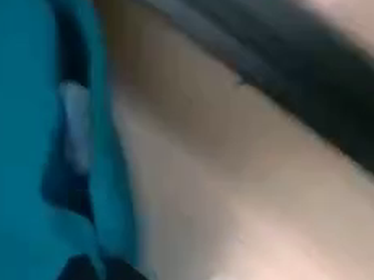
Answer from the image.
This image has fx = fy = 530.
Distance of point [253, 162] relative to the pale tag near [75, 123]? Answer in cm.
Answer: 5.3
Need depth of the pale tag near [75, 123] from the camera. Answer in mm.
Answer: 158
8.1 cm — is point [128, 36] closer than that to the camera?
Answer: no
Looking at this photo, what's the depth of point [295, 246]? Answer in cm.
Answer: 16.1
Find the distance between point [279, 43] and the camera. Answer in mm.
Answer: 145
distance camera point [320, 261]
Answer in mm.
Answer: 160
